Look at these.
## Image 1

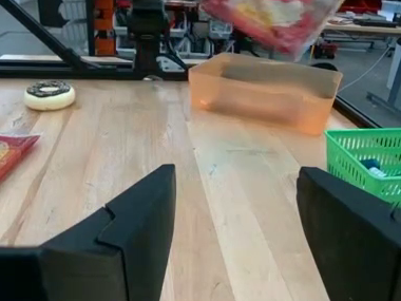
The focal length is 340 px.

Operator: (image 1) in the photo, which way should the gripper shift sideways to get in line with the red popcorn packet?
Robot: right
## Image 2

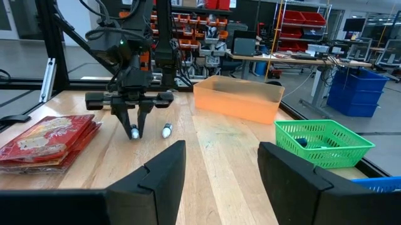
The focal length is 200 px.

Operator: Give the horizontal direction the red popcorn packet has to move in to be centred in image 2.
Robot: right
